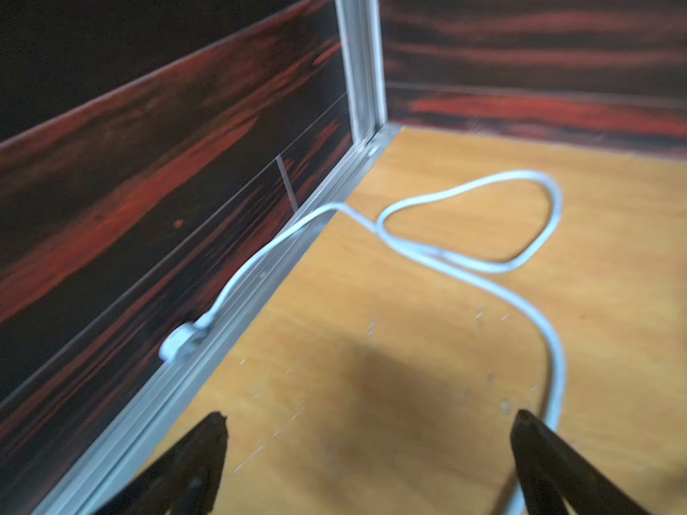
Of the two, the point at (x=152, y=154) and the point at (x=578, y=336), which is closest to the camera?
the point at (x=578, y=336)
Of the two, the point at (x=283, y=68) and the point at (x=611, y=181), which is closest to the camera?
the point at (x=611, y=181)
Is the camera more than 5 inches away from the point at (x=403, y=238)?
yes
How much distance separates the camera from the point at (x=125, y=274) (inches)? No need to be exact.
10 inches
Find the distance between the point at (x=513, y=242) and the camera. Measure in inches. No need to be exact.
10 inches
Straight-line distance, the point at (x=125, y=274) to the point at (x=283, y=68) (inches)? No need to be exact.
10 inches
